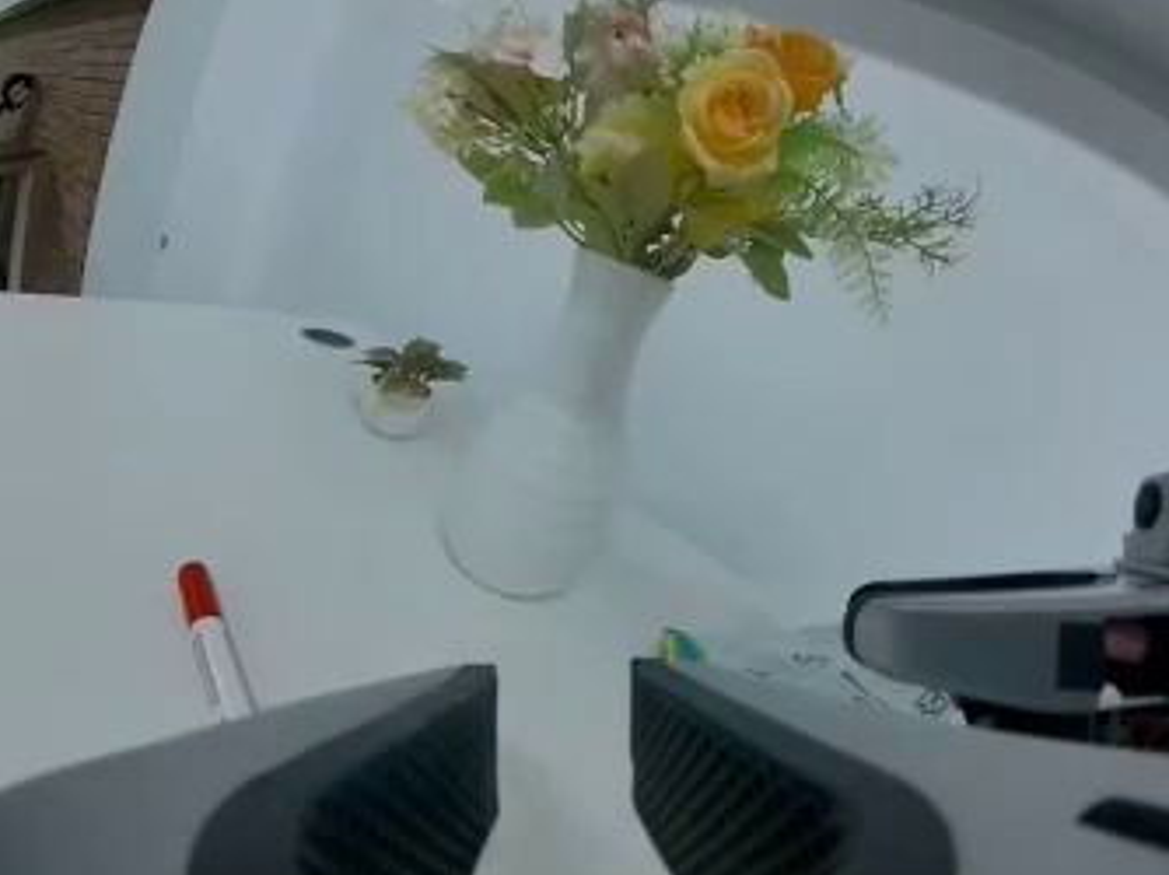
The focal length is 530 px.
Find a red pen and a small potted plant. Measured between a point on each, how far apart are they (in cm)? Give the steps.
Red pen: at (201, 614), depth ≈ 19.2 cm
Small potted plant: at (397, 393), depth ≈ 42.2 cm
Difference across the image ≈ 10.5 cm
Depth difference = 42.2 - 19.2 = 23.0 cm
Straight-line distance = √(difference across the image² + depth difference²) = √(10.5² + 23.0²) = 25.3 cm
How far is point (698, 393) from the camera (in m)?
0.641
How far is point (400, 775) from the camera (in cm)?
7.6
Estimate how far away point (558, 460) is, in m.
0.279
